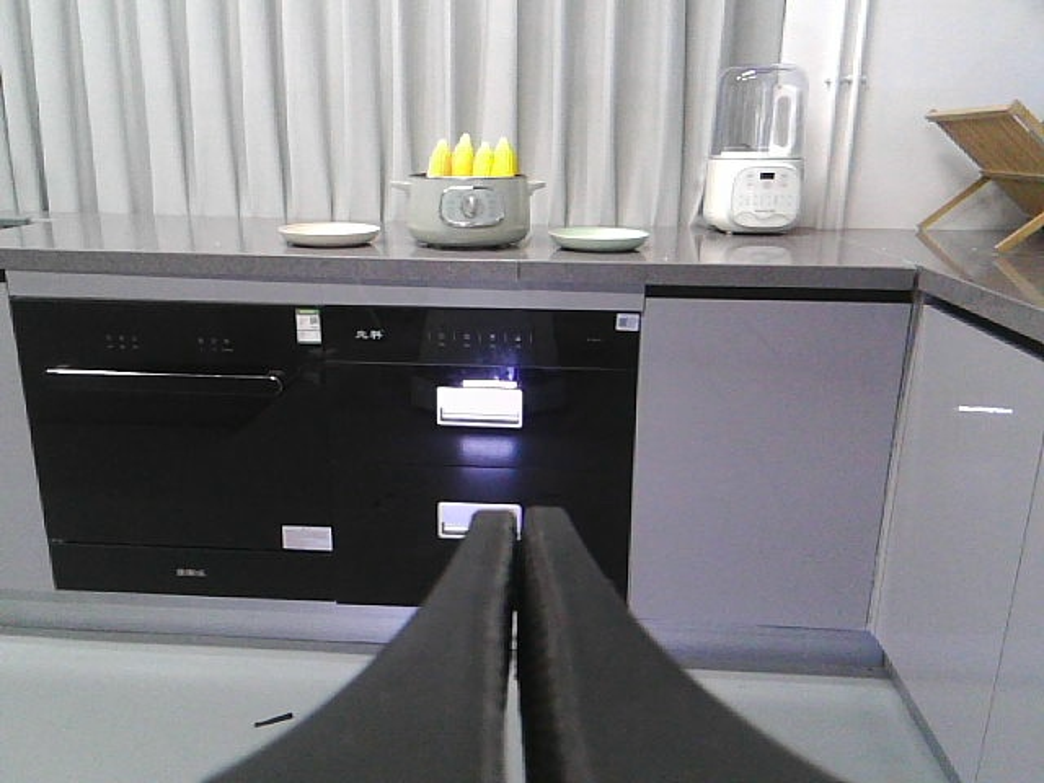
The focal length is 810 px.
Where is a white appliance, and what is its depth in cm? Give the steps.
Position in the image: (756, 167)
Endpoints: (751, 231), (759, 65)
Span in the image = sqrt((759 - 751)^2 + (231 - 65)^2) = 166 px
Real span ≈ 36.2 cm
Depth = focal length * real span / span in the image = 810 * 36.2 / 166 = 176.6 cm
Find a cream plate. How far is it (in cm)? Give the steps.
Position in the image: (310, 235)
Endpoints: (283, 234), (376, 234)
Span in the image = 376 - 283 = 93 px
Real span ≈ 17.5 cm
Depth = focal length * real span / span in the image = 810 * 17.5 / 93 = 152.4 cm
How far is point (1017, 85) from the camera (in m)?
1.862
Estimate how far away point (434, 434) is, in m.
1.544
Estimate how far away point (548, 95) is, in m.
1.942
